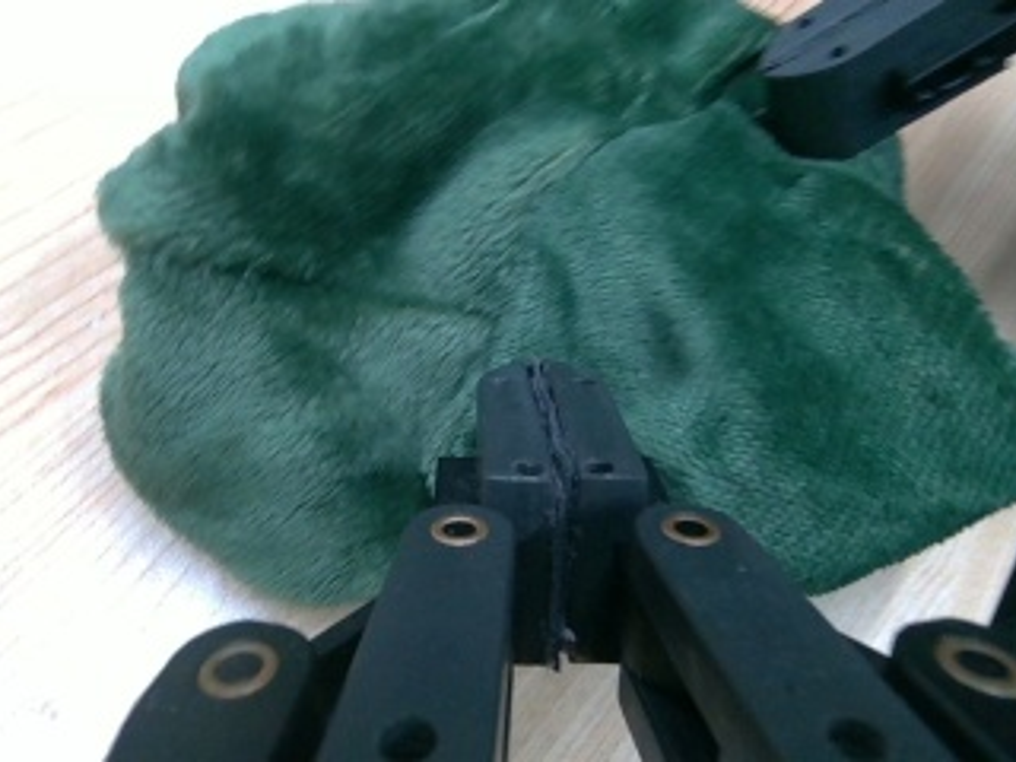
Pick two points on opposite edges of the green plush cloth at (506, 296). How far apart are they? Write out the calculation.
Real size ≈ 14.5 cm
Opposite edges: (123, 304), (970, 287)
Size in the image = √((970 − 123)² + (304 − 287)²) = 847 px
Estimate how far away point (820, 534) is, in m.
0.10
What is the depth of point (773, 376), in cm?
11.6
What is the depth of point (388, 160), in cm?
12.7
